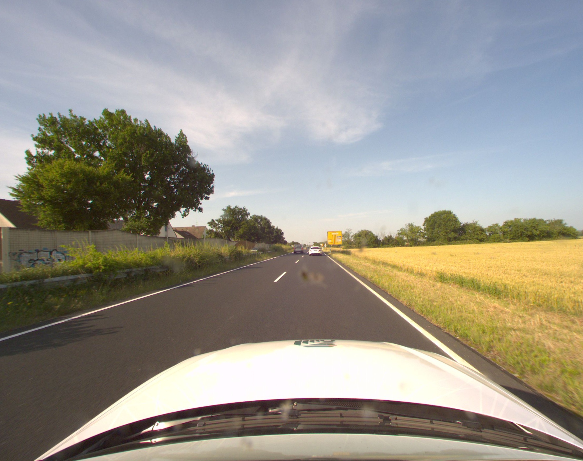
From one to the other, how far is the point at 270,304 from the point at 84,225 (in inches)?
1117

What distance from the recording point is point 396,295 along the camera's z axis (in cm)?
702

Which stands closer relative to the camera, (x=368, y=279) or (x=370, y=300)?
(x=370, y=300)

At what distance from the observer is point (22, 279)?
22.5 ft

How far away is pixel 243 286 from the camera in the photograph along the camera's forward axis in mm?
9836

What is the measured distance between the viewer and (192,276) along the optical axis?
13111 millimetres

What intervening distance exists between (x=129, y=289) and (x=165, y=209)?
3023cm

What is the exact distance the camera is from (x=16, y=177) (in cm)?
2519

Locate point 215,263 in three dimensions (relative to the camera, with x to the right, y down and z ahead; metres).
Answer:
(-4.99, 2.25, 17.31)

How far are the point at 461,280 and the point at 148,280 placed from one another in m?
14.3

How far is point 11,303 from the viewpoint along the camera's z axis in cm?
633

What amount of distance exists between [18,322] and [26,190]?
26.8m

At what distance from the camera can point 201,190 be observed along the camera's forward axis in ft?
124

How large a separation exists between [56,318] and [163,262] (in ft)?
22.5

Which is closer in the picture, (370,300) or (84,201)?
(370,300)

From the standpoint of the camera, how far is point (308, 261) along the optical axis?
24099 millimetres

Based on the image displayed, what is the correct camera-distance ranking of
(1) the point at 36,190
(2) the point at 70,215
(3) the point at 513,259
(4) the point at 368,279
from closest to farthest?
(4) the point at 368,279 → (3) the point at 513,259 → (1) the point at 36,190 → (2) the point at 70,215

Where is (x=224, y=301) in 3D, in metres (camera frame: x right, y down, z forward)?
(-1.84, 1.97, 7.14)

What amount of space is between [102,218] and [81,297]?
2516 cm

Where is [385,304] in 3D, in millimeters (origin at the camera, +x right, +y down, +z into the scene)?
(2395, 1843, 6155)

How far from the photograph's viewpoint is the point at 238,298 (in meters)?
7.55

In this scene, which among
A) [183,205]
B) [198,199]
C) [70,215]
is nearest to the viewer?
[70,215]
